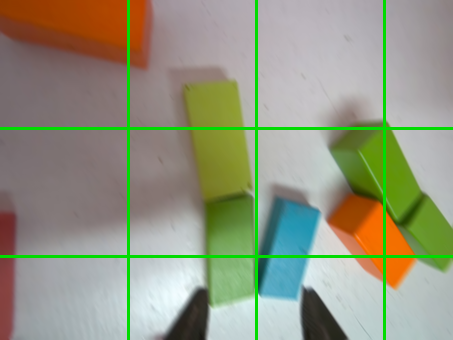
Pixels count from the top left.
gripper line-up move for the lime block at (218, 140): left by 0.019 meters, up by 0.044 meters
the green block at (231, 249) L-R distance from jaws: left by 0.013 meters
